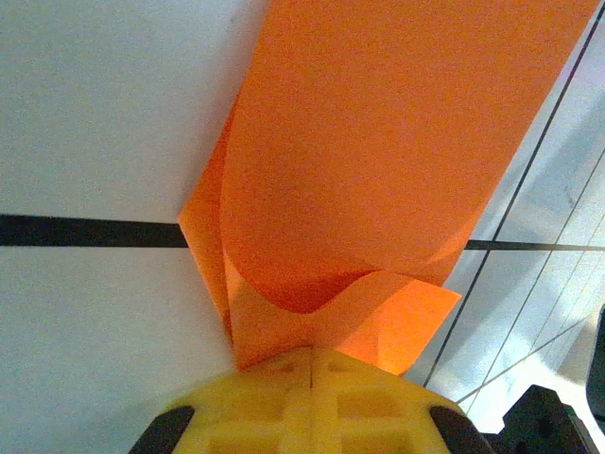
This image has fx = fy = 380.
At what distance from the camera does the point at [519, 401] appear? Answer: around 0.147 m
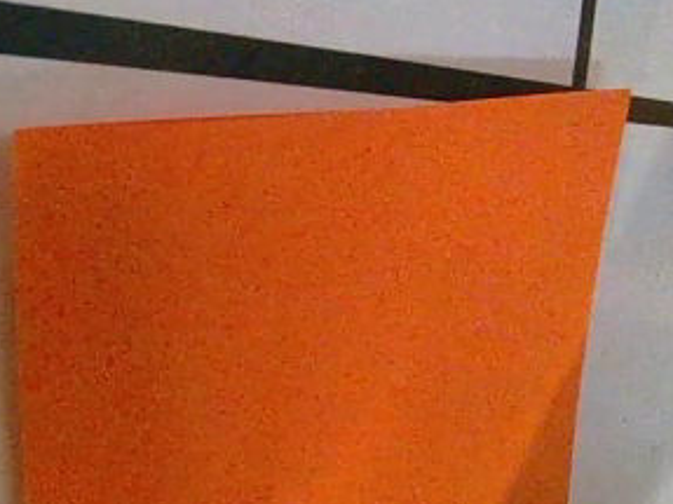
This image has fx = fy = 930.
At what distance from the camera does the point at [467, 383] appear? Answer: around 0.123 m
